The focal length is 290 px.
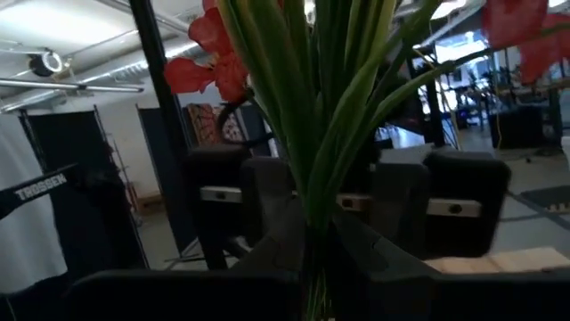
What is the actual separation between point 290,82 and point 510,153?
478.7 centimetres

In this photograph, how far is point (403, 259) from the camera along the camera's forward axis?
6.3 centimetres

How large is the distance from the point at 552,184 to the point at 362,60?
12.176ft

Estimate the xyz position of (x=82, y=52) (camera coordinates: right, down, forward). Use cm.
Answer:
(-307.8, -164.2, 429.3)

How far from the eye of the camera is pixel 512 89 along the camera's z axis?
408.2cm

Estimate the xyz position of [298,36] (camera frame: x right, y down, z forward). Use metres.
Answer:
(0.004, -0.039, 0.091)

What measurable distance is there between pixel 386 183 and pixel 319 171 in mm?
78

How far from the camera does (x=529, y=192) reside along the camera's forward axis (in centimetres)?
274.2

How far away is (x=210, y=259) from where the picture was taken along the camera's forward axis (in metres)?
0.67

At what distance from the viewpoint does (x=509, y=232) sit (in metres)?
2.19

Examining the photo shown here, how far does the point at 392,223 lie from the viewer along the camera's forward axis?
0.510 ft

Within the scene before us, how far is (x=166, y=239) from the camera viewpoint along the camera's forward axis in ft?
12.77

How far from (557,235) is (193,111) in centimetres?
389.7

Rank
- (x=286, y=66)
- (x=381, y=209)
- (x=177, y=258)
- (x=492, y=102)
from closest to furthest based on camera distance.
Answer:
1. (x=286, y=66)
2. (x=381, y=209)
3. (x=177, y=258)
4. (x=492, y=102)

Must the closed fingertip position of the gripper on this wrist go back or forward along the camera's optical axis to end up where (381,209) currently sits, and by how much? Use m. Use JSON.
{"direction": "forward", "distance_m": 0.050}

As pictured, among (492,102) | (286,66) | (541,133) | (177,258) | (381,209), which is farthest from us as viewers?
(492,102)

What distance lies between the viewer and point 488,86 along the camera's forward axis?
14.129ft

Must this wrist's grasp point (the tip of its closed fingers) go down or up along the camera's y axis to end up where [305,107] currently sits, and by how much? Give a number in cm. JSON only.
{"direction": "up", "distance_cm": 3.6}

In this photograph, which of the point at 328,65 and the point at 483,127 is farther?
the point at 483,127

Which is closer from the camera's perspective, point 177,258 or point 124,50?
point 177,258

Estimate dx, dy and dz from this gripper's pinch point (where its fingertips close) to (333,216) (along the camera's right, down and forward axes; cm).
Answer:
(0.4, -0.1, -1.8)

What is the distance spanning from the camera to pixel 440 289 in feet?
0.12

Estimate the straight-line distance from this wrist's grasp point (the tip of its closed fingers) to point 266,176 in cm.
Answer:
6.1

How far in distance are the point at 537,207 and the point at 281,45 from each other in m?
3.21

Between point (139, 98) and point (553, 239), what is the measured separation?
544.9cm

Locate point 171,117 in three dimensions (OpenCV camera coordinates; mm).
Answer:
(-242, -93, 601)

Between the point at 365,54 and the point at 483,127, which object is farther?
the point at 483,127
